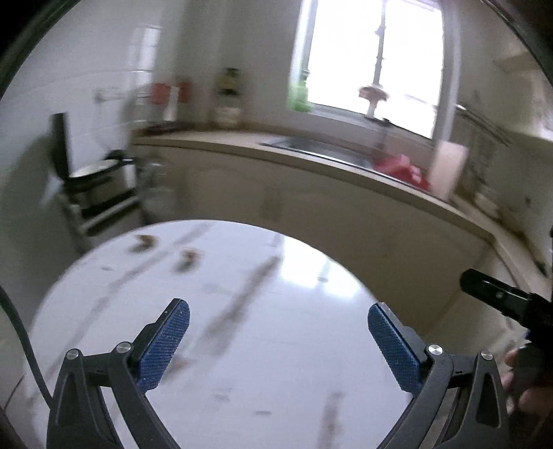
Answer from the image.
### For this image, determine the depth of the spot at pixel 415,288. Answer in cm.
Estimated at 81.3 centimetres.

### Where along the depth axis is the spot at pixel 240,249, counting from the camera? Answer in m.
The depth is 0.427 metres.

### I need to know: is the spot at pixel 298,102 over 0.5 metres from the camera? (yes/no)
yes

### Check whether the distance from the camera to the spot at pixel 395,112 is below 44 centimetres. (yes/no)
no

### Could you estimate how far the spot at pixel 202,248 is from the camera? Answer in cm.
Somewhere near 41.4 centimetres.

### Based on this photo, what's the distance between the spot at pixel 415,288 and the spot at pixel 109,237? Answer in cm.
Close to 134.3 centimetres.

